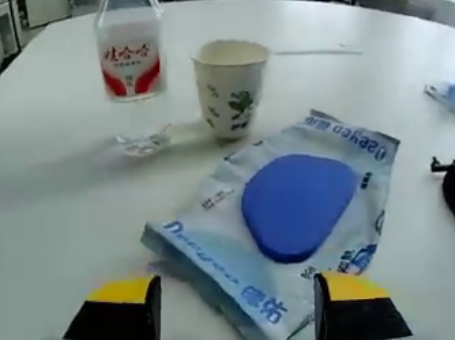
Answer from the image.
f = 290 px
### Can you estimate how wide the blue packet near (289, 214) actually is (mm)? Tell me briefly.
The real-world width of the blue packet near (289, 214) is close to 71 millimetres.

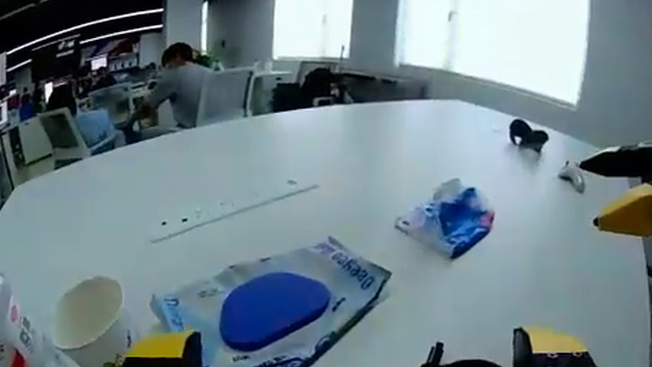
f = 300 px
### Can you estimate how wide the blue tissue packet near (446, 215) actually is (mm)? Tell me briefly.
The real-world width of the blue tissue packet near (446, 215) is close to 82 millimetres.

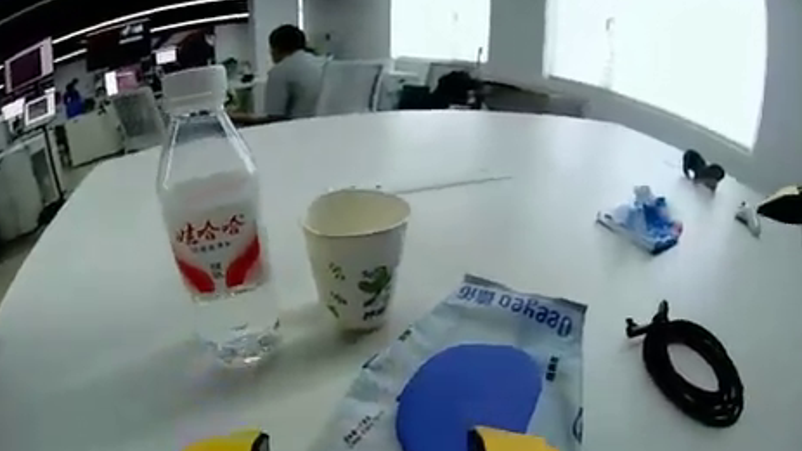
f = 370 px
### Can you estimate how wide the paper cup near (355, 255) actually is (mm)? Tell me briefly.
The real-world width of the paper cup near (355, 255) is close to 56 millimetres.

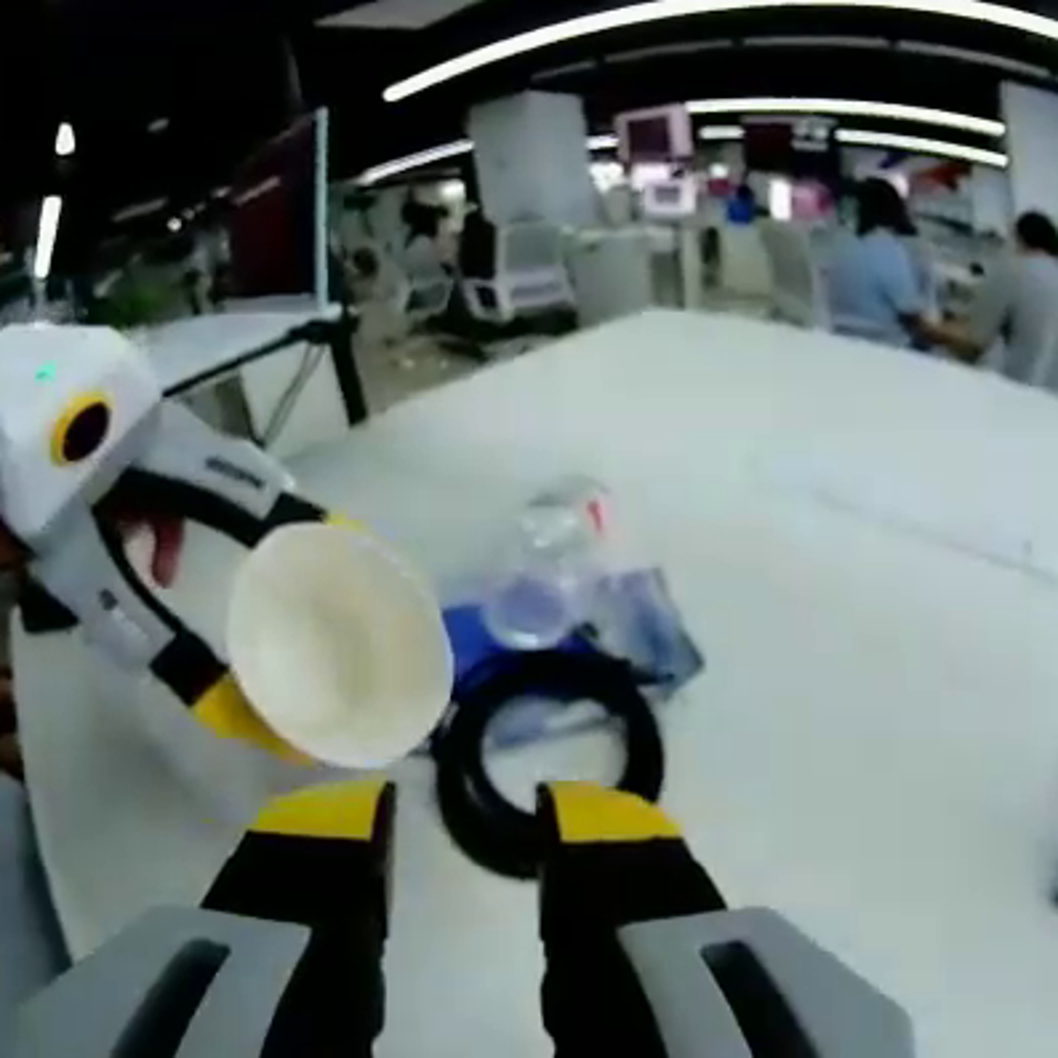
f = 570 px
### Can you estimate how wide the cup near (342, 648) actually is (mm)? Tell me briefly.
The real-world width of the cup near (342, 648) is close to 83 millimetres.

